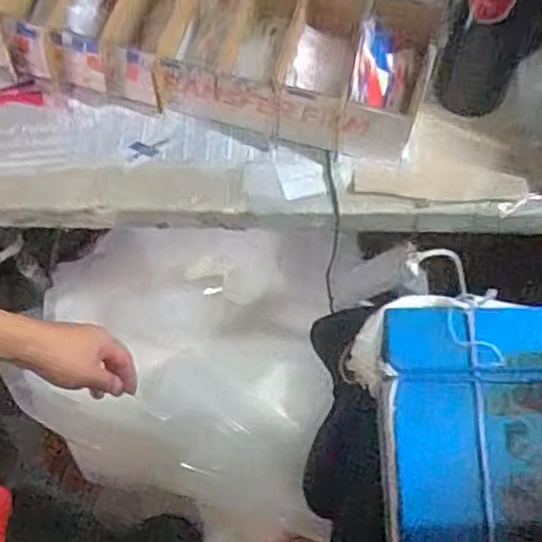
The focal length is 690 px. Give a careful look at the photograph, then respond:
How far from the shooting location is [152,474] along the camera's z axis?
1092 mm

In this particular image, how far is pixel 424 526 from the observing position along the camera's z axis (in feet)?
1.298

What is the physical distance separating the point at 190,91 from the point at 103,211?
6.46 inches

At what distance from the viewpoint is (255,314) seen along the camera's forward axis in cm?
118.0

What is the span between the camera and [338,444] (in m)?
0.810

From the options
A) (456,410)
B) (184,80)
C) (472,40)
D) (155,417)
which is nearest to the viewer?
(456,410)

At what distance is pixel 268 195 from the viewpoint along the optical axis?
766 millimetres

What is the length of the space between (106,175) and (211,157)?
12.0 cm

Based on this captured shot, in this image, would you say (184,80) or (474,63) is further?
(474,63)

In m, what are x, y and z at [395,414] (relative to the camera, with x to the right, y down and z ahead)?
(0.076, 0.089, 0.421)

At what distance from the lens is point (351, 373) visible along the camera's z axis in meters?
0.455

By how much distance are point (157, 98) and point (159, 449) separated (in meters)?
0.555

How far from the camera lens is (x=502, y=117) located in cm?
81.5

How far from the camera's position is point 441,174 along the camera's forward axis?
0.781 meters

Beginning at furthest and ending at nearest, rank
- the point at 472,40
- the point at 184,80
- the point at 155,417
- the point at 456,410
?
1. the point at 155,417
2. the point at 472,40
3. the point at 184,80
4. the point at 456,410

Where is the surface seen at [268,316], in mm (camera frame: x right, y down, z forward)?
(-5, 81, 1181)

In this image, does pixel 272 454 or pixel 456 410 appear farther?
pixel 272 454

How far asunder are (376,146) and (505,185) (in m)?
0.144

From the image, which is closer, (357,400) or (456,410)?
(456,410)

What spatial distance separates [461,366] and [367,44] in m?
0.445

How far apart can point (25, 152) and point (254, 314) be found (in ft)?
1.673

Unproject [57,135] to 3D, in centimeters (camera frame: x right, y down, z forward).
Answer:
(-24.6, -15.4, 79.9)

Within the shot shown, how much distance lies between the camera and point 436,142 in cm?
80.1
